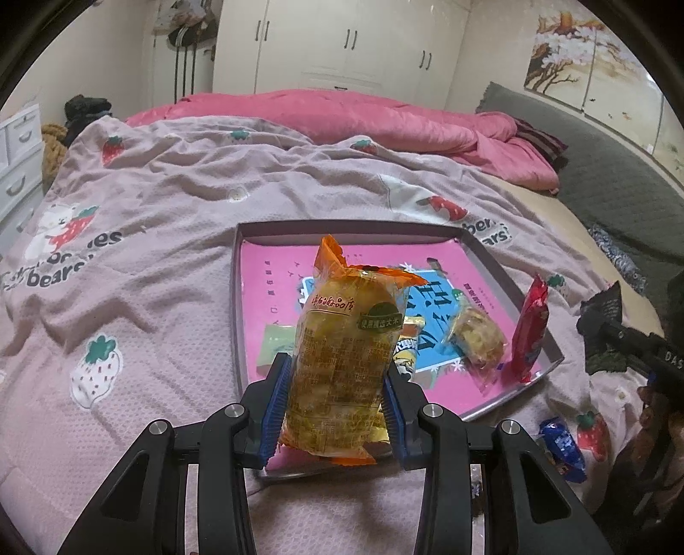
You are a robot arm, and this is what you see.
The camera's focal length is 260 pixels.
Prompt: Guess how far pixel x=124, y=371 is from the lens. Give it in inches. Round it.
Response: 6 inches

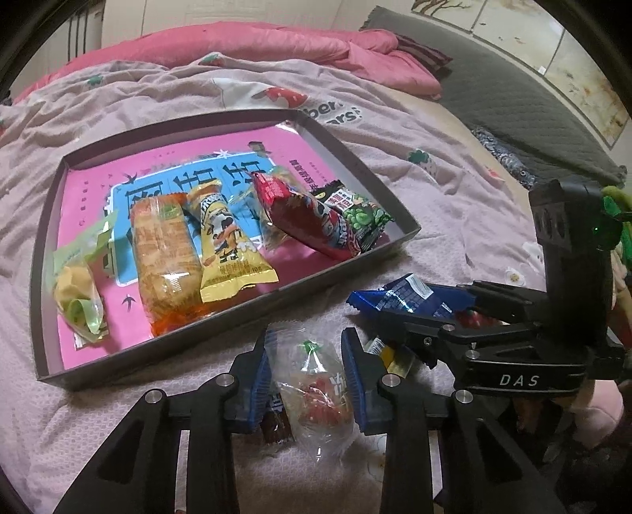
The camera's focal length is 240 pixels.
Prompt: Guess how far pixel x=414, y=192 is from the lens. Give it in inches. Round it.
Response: 11 inches

